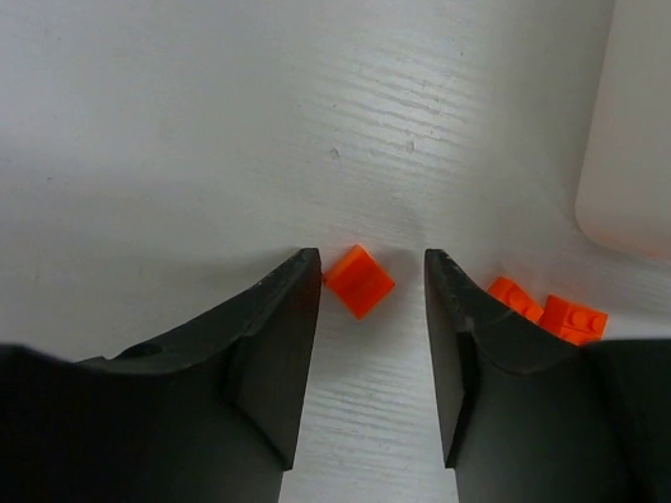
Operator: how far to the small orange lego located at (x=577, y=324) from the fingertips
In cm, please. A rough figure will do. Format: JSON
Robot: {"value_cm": 7}
